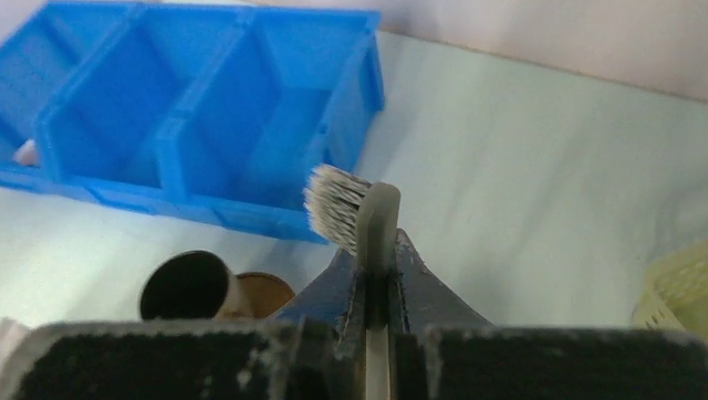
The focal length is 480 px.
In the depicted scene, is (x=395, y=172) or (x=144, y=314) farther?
(x=395, y=172)

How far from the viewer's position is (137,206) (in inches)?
20.18

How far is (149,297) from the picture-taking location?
13.66 inches

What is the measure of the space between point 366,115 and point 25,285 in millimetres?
396

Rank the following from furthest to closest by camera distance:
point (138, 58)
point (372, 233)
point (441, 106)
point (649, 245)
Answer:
point (138, 58), point (441, 106), point (649, 245), point (372, 233)

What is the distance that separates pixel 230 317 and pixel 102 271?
0.791 feet

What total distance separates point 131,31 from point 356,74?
29.3 centimetres

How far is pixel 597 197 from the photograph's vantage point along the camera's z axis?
437mm

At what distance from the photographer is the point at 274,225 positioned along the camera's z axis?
0.45 meters

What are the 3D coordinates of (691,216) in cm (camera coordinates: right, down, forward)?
(30.3, 1.5, 40.8)

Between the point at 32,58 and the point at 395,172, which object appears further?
the point at 32,58

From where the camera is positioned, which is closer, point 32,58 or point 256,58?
point 256,58

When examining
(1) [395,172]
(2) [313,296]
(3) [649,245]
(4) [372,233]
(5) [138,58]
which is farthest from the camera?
(5) [138,58]

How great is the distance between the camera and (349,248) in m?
0.12

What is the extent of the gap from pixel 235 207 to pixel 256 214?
0.02 meters

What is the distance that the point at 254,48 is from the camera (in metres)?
0.55

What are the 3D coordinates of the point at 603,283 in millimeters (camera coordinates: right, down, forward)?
(210, 70, 391)

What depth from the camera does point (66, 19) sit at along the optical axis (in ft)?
2.09

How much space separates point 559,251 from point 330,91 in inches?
12.92

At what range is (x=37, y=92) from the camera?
62.9cm

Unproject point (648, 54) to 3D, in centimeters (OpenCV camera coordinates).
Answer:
(33.0, -16.3, 50.7)

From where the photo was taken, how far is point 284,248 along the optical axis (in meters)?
0.47

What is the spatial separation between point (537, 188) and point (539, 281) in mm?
98
